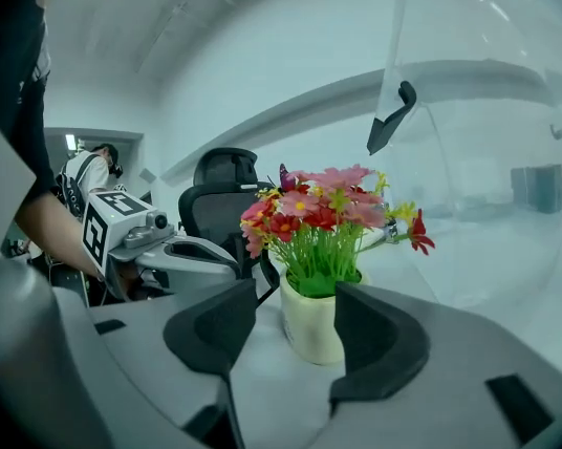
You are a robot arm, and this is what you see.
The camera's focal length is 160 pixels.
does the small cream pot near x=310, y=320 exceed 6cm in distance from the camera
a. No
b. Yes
b

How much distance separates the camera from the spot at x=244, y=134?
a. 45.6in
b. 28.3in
a

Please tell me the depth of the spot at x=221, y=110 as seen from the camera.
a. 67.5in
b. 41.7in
b

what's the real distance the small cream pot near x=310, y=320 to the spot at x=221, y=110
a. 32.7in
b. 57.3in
b

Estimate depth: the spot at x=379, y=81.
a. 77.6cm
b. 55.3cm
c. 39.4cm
b

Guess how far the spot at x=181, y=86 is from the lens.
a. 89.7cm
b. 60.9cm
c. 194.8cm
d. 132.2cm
d

